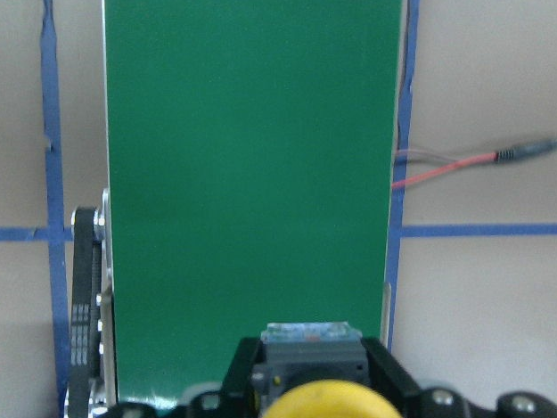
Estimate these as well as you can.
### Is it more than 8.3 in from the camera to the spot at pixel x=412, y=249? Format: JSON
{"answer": true}

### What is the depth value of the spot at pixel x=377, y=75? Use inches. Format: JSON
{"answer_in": 8.6}

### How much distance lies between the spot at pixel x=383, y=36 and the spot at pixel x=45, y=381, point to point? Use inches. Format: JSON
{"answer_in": 12.3}

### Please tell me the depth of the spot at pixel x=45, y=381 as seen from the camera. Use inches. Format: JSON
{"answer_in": 11.3}

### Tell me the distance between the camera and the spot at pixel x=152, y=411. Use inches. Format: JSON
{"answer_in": 4.1}

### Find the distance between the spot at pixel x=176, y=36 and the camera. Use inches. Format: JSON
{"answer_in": 7.9}

